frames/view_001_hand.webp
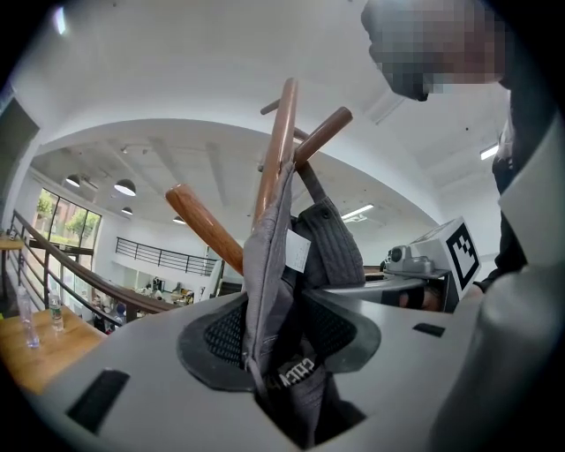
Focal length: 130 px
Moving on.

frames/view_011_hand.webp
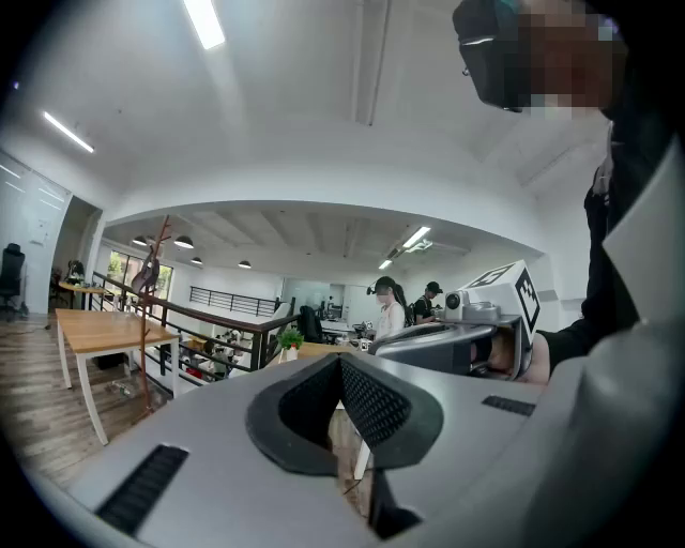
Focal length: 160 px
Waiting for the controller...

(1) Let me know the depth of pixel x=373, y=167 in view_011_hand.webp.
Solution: 145 centimeters
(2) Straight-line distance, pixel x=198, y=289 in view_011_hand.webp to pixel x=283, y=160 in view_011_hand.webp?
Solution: 904 centimeters
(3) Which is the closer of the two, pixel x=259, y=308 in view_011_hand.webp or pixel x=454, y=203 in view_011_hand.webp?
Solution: pixel x=454, y=203 in view_011_hand.webp
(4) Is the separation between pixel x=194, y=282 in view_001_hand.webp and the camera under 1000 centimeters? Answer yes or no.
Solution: yes
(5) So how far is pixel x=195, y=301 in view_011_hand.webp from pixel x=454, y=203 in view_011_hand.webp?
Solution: 1068 centimeters
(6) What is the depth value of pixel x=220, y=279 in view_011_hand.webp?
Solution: 725 centimeters
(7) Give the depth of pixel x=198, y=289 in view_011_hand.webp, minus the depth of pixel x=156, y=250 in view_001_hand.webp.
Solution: 182 centimeters
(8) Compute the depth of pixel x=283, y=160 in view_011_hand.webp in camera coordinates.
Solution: 146 centimeters
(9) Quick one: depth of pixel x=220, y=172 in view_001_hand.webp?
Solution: 359 centimeters
